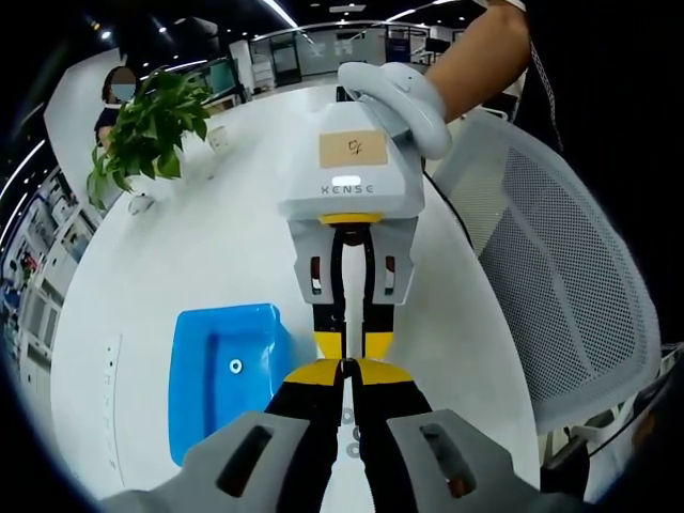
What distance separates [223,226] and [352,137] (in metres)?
0.348

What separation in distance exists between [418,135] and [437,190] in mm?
321

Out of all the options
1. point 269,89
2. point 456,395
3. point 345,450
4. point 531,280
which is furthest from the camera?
point 269,89

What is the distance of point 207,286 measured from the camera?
27.2 cm

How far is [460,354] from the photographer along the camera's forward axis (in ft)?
0.638

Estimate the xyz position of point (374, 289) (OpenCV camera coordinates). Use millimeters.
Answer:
(19, 22, 155)

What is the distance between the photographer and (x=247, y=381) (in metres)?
0.191

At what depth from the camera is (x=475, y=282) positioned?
243 millimetres

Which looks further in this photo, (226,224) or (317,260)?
(226,224)

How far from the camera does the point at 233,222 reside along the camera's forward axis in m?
0.351

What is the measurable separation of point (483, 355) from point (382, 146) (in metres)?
0.223

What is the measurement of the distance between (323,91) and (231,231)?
3.784 ft

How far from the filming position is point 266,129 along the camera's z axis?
0.652m

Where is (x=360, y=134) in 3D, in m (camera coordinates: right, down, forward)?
(0.005, -0.047, 0.077)

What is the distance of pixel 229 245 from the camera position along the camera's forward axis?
0.318 metres

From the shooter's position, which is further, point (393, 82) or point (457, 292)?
point (457, 292)

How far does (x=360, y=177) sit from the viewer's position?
3.07 inches

